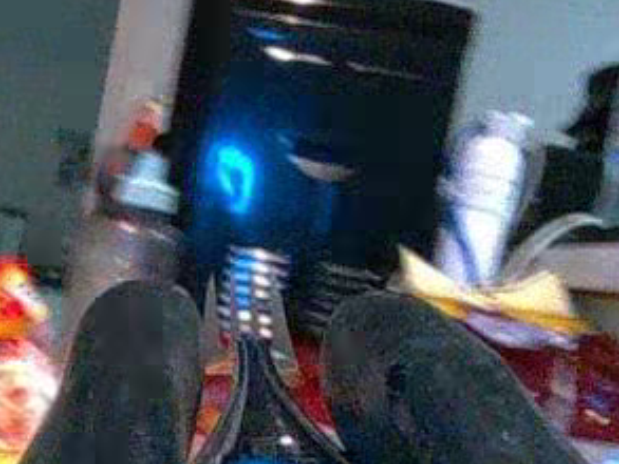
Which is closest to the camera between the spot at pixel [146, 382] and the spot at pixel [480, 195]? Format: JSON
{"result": "spot at pixel [146, 382]"}
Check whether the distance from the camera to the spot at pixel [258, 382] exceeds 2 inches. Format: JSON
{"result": true}
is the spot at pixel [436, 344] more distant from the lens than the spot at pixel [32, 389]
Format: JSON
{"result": false}
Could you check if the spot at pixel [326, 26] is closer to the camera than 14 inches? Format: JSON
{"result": false}
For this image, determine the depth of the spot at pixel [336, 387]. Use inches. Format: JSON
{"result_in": 3.7}
